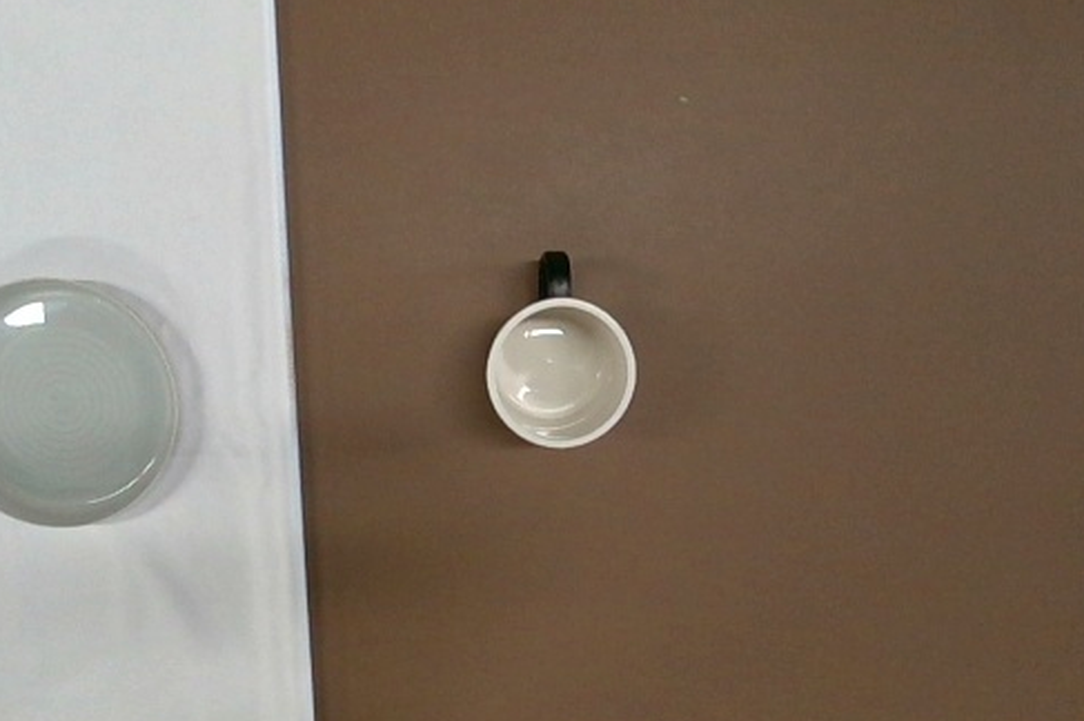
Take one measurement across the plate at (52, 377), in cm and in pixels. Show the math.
Actual size ≈ 18.0 cm
Edge pixels: (53, 281), (53, 524)
Size in pixels = 524 − 281 = 243 px
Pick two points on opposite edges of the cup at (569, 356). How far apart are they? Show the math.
Actual size ≈ 10.7 cm
Edge pixels: (523, 438), (598, 307)
Size in pixels = √((598 − 523)² + (438 − 307)²) = 151 px
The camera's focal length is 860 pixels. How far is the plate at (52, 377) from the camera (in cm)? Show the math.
Distance from the camera = focal length × actual size ÷ size in pixels = 860 × 18.0 ÷ 243 = 63.7 cm
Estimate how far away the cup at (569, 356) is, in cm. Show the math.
Distance from the camera = focal length × actual size ÷ size in pixels = 860 × 10.7 ÷ 151 = 60.9 cm
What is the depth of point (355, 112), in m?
0.609
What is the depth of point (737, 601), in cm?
65.4
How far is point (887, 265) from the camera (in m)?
0.615
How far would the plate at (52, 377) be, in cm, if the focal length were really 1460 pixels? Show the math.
Distance from the camera = focal length × actual size ÷ size in pixels = 1460 × 18.0 ÷ 243 = 108.1 cm
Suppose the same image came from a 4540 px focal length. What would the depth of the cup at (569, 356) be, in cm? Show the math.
Distance from the camera = focal length × actual size ÷ size in pixels = 4540 × 10.7 ÷ 151 = 321.7 cm
